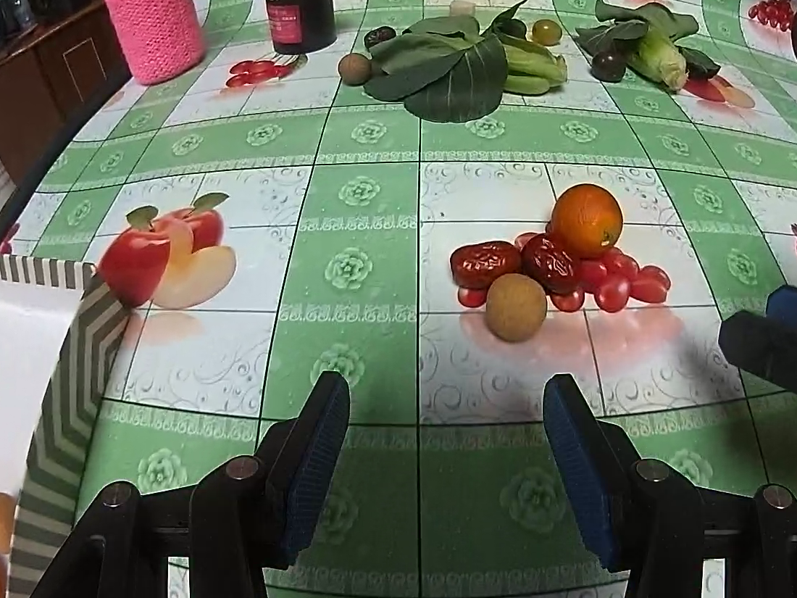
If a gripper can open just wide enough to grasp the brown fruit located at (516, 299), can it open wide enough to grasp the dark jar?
No.

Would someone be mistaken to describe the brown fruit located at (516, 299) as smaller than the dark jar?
No.

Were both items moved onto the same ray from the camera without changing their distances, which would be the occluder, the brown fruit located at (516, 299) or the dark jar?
The brown fruit.

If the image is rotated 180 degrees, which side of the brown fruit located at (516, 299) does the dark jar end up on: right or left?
Right.

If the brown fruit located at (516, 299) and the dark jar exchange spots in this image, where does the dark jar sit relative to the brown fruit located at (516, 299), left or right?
Right.

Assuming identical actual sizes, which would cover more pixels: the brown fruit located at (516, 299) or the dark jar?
The brown fruit.

